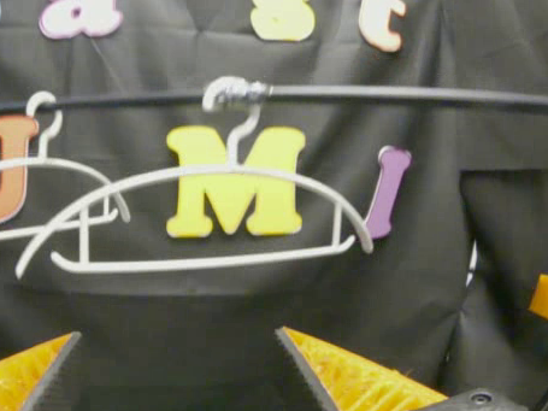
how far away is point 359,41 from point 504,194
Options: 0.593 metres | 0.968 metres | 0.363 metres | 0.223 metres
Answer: 0.593 metres
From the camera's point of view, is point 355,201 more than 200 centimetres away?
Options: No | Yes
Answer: No
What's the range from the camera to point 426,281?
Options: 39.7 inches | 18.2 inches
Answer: 39.7 inches
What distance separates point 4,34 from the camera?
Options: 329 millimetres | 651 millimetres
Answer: 651 millimetres
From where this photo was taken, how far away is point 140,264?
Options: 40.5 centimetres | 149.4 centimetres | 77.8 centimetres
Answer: 77.8 centimetres
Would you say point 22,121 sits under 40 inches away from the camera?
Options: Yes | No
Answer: Yes
